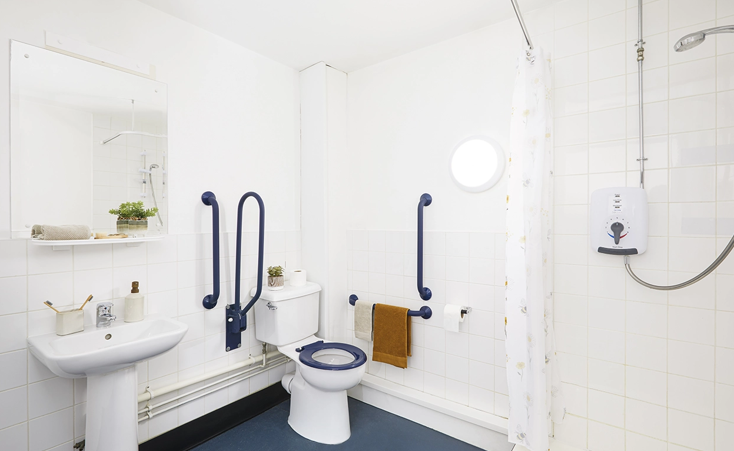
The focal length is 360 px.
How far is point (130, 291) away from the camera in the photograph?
1813 mm

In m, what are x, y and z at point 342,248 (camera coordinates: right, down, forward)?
(-0.18, 0.17, 2.66)

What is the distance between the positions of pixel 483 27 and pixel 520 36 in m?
0.23

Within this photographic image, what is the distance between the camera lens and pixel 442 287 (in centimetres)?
221

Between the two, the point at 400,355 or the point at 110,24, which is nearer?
the point at 110,24

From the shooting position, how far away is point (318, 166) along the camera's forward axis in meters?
2.56

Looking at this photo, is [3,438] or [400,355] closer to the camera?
[3,438]

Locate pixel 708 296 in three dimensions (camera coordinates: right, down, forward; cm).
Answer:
(141, 29, 150)

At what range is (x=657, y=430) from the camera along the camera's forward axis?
1.60 m

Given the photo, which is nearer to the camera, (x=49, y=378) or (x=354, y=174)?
(x=49, y=378)

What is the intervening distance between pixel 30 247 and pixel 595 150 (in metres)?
2.55

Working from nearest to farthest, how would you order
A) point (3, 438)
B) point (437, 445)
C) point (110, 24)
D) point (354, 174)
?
point (3, 438), point (110, 24), point (437, 445), point (354, 174)

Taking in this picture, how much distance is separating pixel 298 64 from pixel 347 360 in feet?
6.76

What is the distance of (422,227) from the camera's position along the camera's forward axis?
217 cm

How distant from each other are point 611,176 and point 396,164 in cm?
122

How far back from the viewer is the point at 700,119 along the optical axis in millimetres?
1513

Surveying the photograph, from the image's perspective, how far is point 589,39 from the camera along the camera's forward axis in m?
1.75

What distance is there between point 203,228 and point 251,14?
1220 mm

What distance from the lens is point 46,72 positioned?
1546 mm

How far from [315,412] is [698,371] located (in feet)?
6.05

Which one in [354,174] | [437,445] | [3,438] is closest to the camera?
[3,438]

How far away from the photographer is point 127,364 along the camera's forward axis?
4.78 feet

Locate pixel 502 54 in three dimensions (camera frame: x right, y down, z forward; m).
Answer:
(0.75, -0.95, 2.00)
